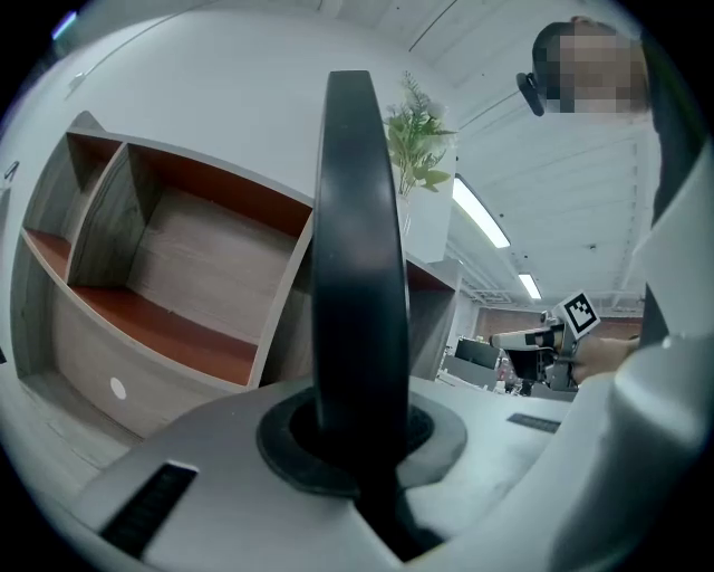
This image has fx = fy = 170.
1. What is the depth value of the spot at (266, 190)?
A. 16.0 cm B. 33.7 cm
A
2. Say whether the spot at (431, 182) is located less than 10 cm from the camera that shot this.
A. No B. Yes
A
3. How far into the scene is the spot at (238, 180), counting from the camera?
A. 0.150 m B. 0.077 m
A
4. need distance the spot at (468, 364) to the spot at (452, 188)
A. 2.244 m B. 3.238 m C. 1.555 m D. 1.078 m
A
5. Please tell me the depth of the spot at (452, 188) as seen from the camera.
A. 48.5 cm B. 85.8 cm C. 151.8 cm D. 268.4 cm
A
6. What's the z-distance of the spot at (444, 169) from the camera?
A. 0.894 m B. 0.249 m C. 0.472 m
C
